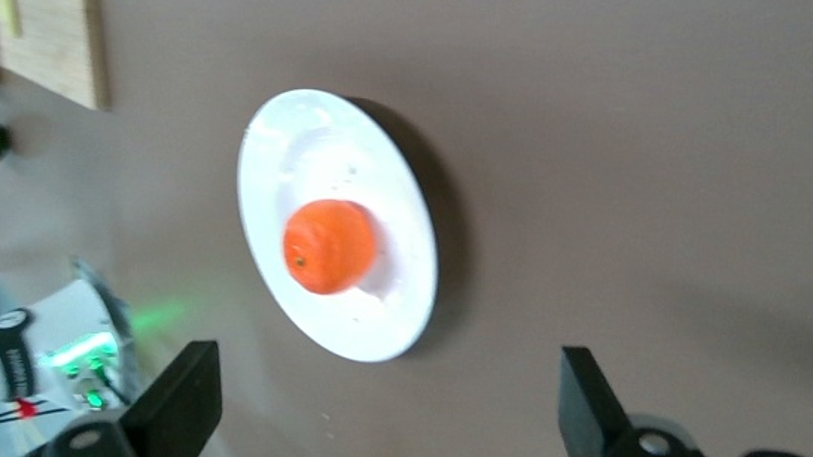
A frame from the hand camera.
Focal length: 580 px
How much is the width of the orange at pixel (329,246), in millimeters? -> 74 millimeters
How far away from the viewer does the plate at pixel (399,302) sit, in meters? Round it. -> 0.45 meters
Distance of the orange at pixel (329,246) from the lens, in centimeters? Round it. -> 43 centimeters
